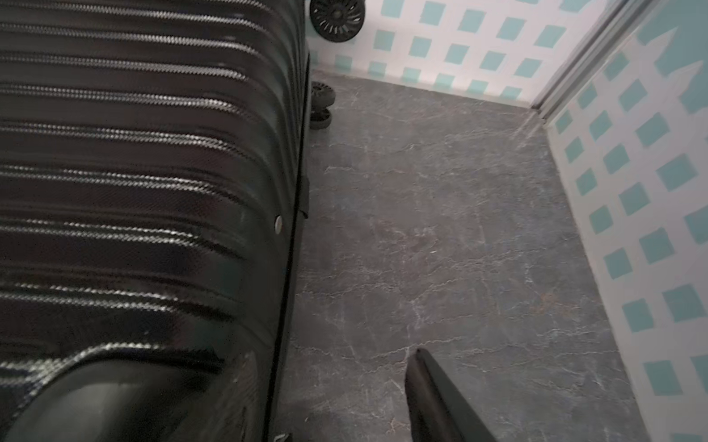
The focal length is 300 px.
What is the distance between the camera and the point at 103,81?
0.390 feet

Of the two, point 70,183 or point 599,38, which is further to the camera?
point 599,38

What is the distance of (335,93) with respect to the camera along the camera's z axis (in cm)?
46.4

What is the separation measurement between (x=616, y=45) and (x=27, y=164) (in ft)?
2.084

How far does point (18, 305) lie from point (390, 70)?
1.779 ft

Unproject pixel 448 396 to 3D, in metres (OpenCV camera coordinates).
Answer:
(0.022, 0.040, 0.077)

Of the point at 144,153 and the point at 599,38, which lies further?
the point at 599,38

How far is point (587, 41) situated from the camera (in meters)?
0.461

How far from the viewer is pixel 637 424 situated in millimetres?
320

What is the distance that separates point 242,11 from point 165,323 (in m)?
0.163

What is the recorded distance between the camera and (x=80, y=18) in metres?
0.130

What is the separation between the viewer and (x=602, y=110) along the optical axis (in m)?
0.458

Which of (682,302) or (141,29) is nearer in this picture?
(141,29)

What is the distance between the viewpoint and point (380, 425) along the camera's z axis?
0.897 feet

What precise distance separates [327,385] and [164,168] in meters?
0.234

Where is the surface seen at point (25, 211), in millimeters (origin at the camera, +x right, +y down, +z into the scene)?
(-112, -3, 94)

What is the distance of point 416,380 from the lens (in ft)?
0.285

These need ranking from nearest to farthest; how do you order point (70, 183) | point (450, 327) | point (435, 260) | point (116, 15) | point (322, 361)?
point (70, 183)
point (116, 15)
point (322, 361)
point (450, 327)
point (435, 260)

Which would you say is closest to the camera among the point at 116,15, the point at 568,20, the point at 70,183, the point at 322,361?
the point at 70,183

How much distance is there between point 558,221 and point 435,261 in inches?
7.80

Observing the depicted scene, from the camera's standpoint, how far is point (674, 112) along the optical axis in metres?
0.371

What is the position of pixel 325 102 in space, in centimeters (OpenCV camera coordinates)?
(-4.3, -16.3, 43.5)

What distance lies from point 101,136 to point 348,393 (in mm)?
262
